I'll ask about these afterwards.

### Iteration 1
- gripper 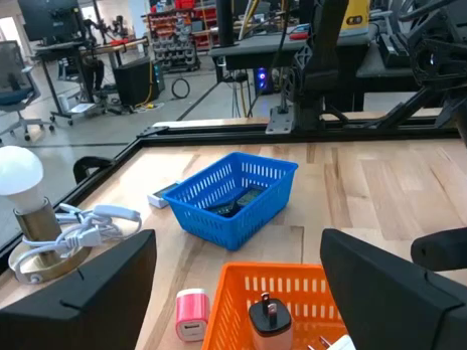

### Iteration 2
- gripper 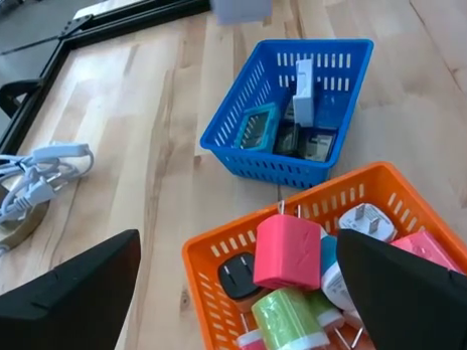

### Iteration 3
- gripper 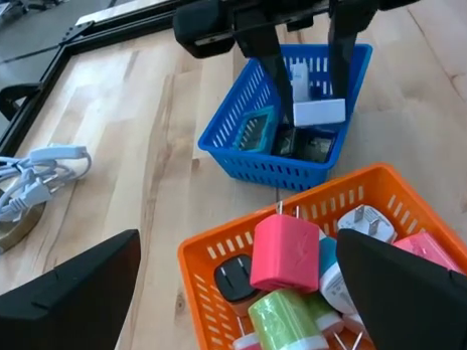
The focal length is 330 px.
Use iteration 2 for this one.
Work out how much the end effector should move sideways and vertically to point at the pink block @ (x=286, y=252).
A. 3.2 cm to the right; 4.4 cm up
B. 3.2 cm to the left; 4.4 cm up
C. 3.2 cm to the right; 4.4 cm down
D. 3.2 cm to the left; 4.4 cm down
C. 3.2 cm to the right; 4.4 cm down
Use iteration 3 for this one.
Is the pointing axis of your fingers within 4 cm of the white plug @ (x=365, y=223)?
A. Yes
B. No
B. No
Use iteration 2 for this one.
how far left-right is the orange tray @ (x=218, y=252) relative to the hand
0.5 cm to the left
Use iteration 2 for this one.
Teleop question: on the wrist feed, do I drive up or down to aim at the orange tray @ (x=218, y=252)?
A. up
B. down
B. down
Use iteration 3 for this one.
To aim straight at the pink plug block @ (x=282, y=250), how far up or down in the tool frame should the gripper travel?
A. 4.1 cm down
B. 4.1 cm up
A. 4.1 cm down
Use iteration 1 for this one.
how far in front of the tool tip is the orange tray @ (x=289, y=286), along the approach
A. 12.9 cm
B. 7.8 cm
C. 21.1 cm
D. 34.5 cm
A. 12.9 cm
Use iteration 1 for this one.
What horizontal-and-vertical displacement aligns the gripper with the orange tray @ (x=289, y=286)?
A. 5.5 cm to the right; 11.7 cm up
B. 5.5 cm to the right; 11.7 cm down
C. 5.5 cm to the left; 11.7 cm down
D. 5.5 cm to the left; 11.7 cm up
B. 5.5 cm to the right; 11.7 cm down
